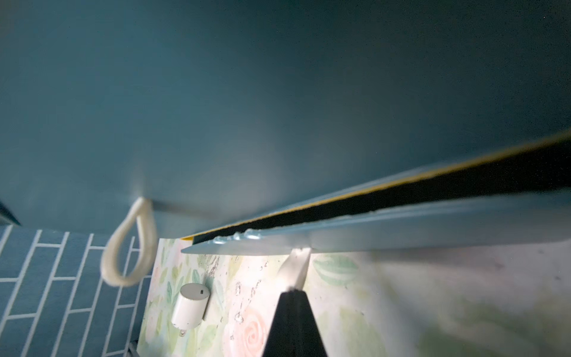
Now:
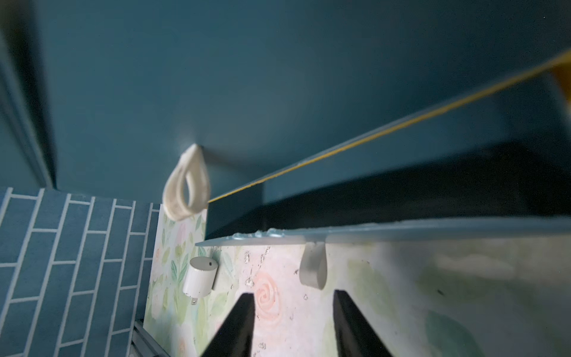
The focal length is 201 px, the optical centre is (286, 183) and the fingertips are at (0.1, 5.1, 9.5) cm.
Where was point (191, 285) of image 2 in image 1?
[179, 316]
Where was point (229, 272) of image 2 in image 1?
[219, 303]
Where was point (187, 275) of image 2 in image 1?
[177, 304]
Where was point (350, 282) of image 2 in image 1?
[342, 334]
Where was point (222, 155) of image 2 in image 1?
[176, 205]
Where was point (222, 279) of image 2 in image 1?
[213, 310]
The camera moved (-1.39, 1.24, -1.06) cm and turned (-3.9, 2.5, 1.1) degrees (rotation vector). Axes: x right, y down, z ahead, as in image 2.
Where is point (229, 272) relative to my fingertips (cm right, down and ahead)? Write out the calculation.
Same point in image 1: (219, 303)
Lens distortion: small, but non-square pixels can throw off triangulation
Estimated depth: about 24.5 cm
Right of the camera: about -7.1 cm
Down from the camera: about 10.1 cm
From the fingertips = (right, down, depth) - fingertips = (-7.1, 10.1, 24.5) - (0.1, 5.1, 9.5) = (-7.2, 5.0, 15.0) cm
Between the fingers? no
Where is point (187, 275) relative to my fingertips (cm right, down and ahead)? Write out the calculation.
Same point in image 1: (177, 304)
Lens distortion: small, but non-square pixels can throw off triangulation
Estimated depth: about 24.8 cm
Right of the camera: about -12.3 cm
Down from the camera: about 10.6 cm
From the fingertips = (right, down, depth) - fingertips = (-12.3, 10.6, 24.8) - (0.1, 5.1, 9.5) = (-12.4, 5.5, 15.3) cm
Between the fingers? no
